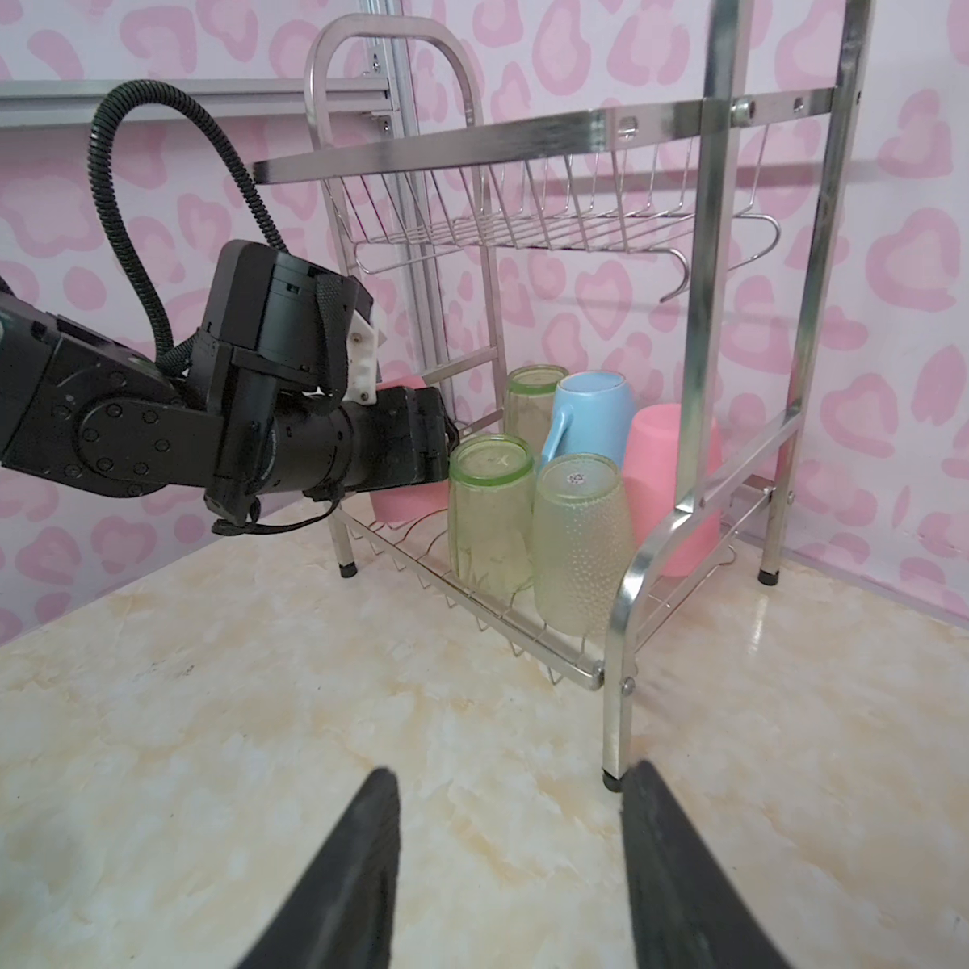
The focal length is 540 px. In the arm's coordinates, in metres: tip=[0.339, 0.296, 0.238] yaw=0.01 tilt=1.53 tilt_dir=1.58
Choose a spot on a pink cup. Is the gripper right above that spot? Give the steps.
Pink cup: pixel (657, 469)
Spot straight below the gripper: below the image
Gap right in the image ~ 0.102 m
Gap up in the image ~ 0.271 m
Image right, in the arm's axes = (cos(yaw), sin(yaw)) = (cos(0.01), sin(0.01)) = (1.000, 0.010)
Image up, in the arm's axes = (-sin(yaw), cos(yaw)) = (-0.010, 1.000)
Move = gap right * image right + gap up * image up = 0.102 * (1.000, 0.010) + 0.271 * (-0.010, 1.000) = (0.099, 0.272) m
New position = tip + move = (0.339, 0.296) + (0.099, 0.272) = (0.438, 0.568) m
Distance to move = sqrt(0.099**2 + 0.272**2) = 0.289 m
Lined up (within 0.02 m)? 0.289 >= 0.02, so no
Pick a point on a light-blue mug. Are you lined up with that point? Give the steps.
Light-blue mug: pixel (591, 410)
Spot straight below the gripper: below the image
Gap right in the image ~ 0.067 m
Gap up in the image ~ 0.348 m
Image right, in the arm's axes = (cos(yaw), sin(yaw)) = (cos(0.01), sin(0.01)) = (1.000, 0.010)
Image up, in the arm's axes = (-sin(yaw), cos(yaw)) = (-0.010, 1.000)
Move = gap right * image right + gap up * image up = 0.067 * (1.000, 0.010) + 0.348 * (-0.010, 1.000) = (0.064, 0.349) m
New position = tip + move = (0.339, 0.296) + (0.064, 0.349) = (0.403, 0.645) m
Distance to move = sqrt(0.064**2 + 0.349**2) = 0.355 m
Lined up (within 0.02 m)? 0.355 >= 0.02, so no
